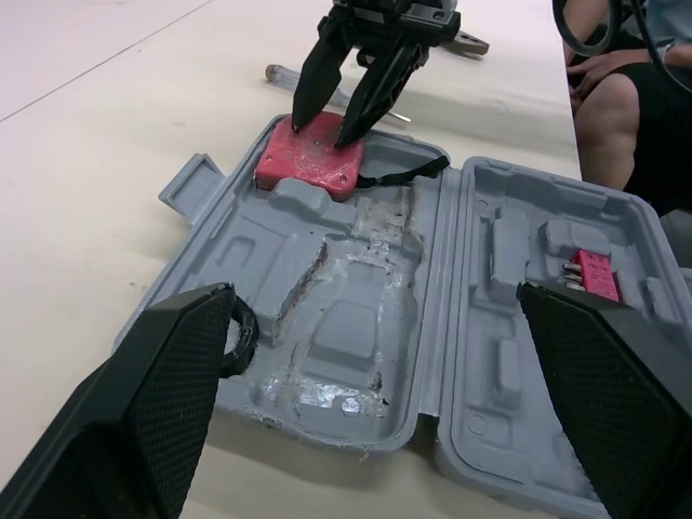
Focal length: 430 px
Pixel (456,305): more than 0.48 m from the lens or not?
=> no
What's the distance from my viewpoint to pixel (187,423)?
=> ~0.074 m
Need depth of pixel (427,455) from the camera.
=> ~0.165 m
